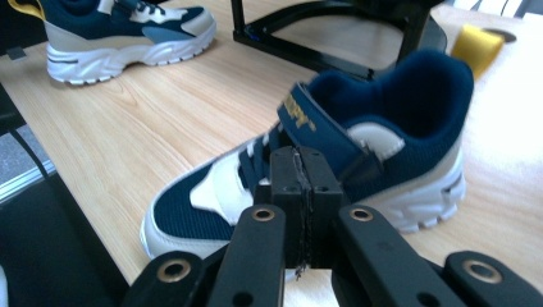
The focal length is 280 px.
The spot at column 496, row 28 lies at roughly 15.8 inches from the camera.
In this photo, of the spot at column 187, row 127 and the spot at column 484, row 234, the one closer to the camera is the spot at column 484, row 234.
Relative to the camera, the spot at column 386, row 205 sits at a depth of 6.8 inches.
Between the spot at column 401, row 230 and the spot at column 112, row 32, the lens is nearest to the spot at column 401, row 230.
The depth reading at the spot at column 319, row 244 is 3.0 inches.
